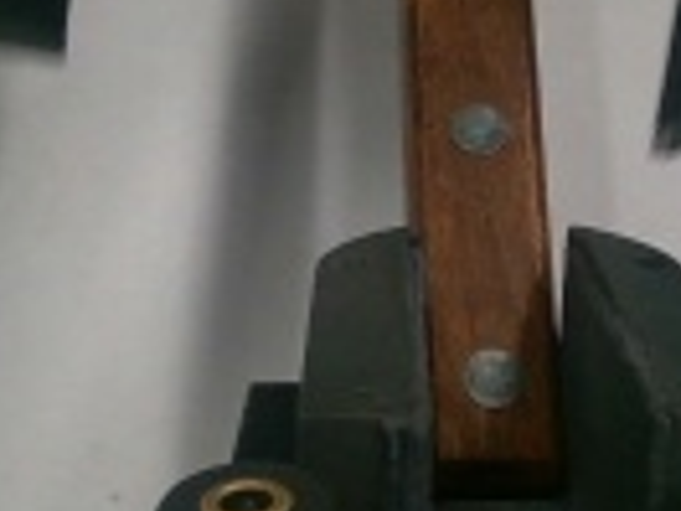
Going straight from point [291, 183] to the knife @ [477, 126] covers 9.3 cm.
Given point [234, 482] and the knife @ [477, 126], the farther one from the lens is the knife @ [477, 126].
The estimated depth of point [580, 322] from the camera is 8.7 cm.
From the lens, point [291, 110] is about 19.9 cm away.
